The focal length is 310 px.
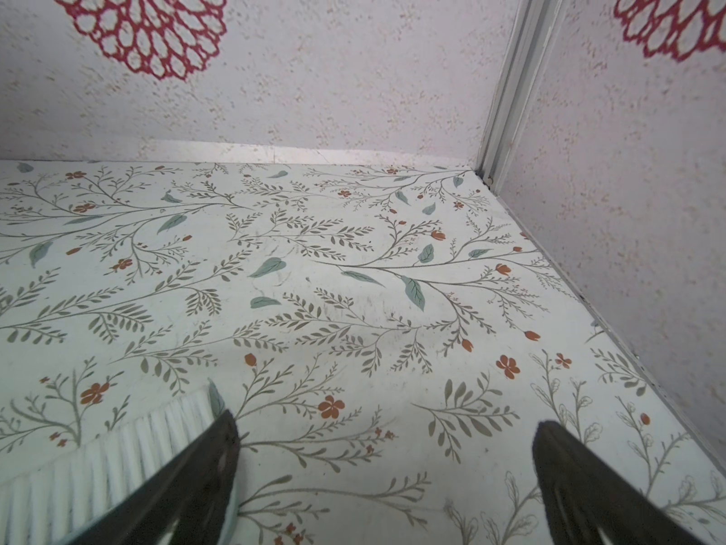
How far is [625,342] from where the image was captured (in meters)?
0.289

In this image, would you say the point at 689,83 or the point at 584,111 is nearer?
the point at 689,83

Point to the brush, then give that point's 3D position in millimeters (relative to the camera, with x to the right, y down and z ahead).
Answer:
(97, 466), at (-133, 92, 168)

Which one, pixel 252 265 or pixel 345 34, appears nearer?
pixel 252 265

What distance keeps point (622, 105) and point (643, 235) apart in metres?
0.125

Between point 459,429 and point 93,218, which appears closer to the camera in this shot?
point 459,429

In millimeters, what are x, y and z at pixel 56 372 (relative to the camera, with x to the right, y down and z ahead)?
(-186, 57, 204)

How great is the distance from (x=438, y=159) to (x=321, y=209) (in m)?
0.240

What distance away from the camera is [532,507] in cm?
15.6

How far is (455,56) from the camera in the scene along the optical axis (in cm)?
40.4

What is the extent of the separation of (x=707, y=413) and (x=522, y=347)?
0.535 feet

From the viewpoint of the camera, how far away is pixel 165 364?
0.209 m

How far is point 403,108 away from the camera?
439 millimetres

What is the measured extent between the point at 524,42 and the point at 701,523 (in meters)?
0.475

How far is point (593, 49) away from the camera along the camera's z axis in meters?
0.307

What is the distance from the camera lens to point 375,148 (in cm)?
47.2

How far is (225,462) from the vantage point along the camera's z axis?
0.307ft

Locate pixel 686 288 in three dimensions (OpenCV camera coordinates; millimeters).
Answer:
(274, 13, 236)
